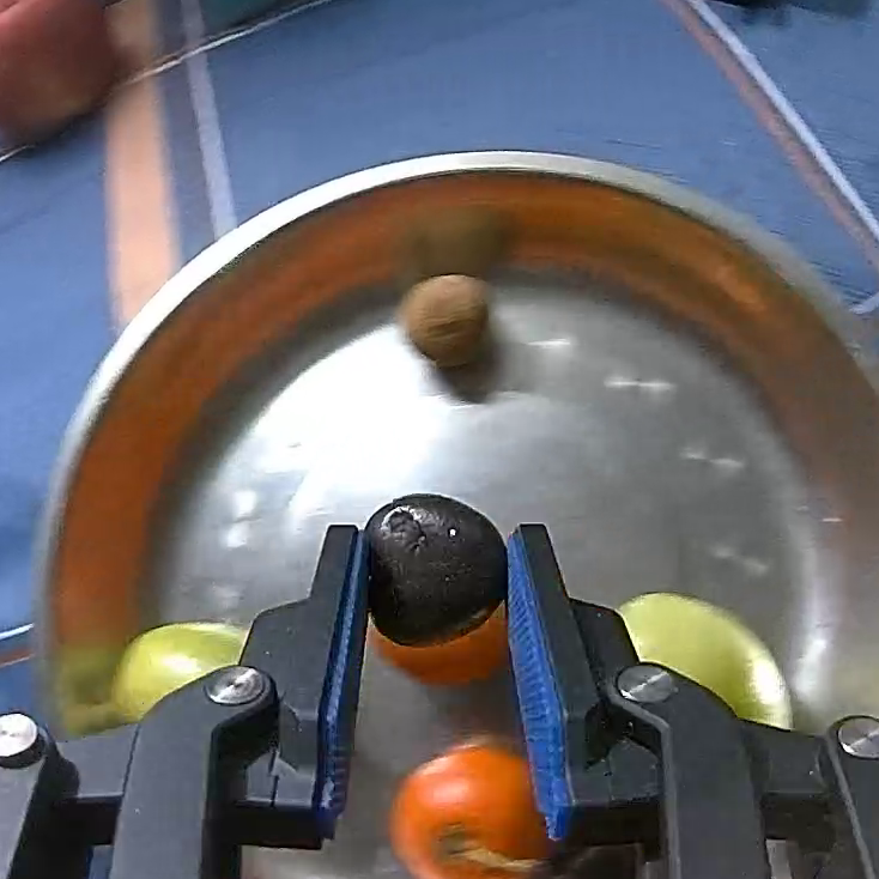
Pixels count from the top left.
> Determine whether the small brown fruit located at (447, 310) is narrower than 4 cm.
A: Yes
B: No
A: Yes
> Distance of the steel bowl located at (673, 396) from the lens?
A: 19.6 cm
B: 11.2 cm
A: 19.6 cm
